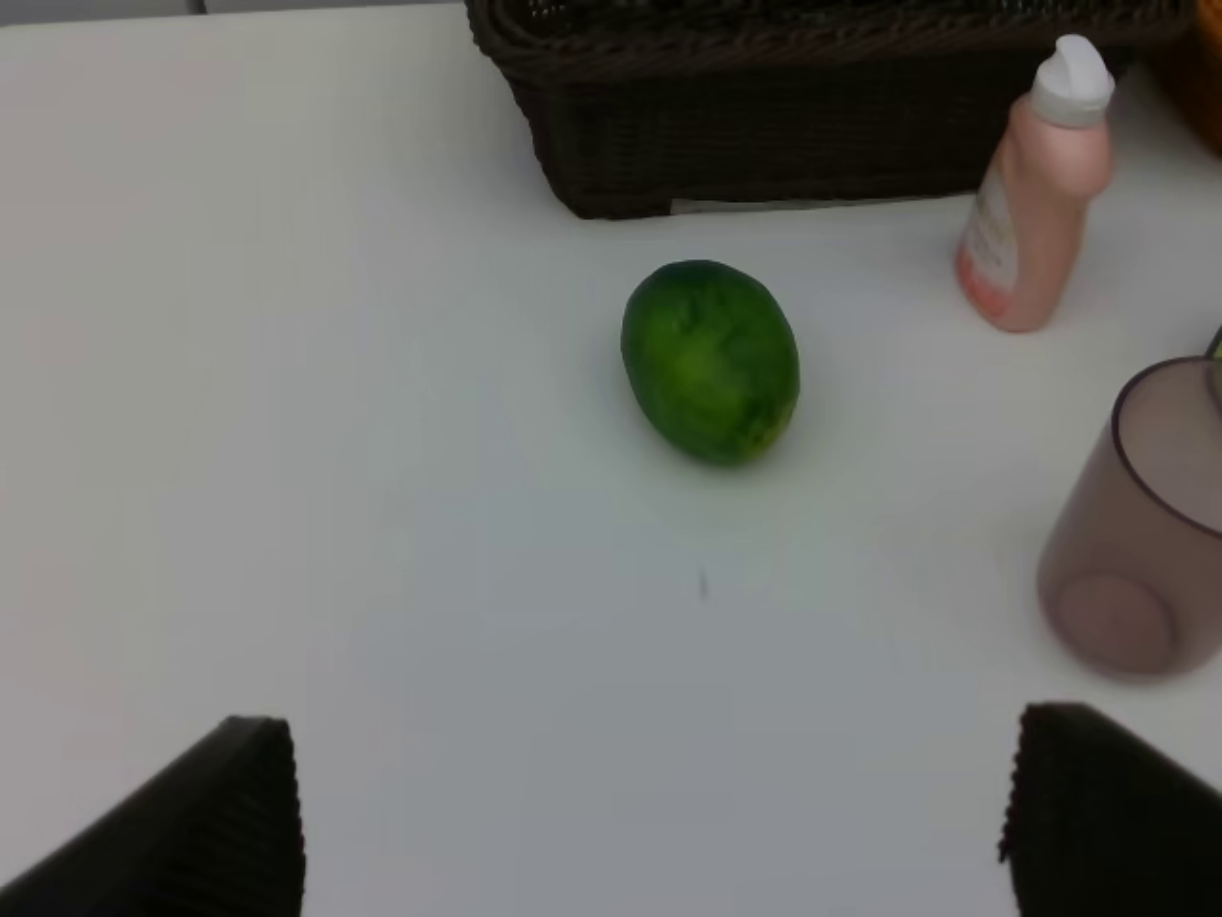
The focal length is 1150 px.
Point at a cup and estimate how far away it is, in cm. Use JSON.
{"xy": [1146, 537], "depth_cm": 33.7}
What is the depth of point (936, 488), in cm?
44.8
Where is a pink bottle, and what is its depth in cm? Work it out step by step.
Location: (1032, 201)
Opposite edges: (989, 321), (1097, 51)
Size in pixels = √((1097 − 989)² + (321 − 51)²) = 291 px
Real size ≈ 11.5 cm
Depth = focal length × real size ÷ size in pixels = 1150 × 11.5 ÷ 291 = 45.4 cm
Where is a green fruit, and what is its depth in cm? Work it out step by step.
Location: (711, 365)
Opposite edges: (664, 265), (759, 455)
Size in pixels = √((759 − 664)² + (455 − 265)²) = 212 px
Real size ≈ 8.3 cm
Depth = focal length × real size ÷ size in pixels = 1150 × 8.3 ÷ 212 = 45.0 cm
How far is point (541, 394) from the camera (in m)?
0.476
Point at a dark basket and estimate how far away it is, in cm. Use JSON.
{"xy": [821, 98], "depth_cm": 47.9}
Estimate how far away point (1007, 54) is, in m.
0.462
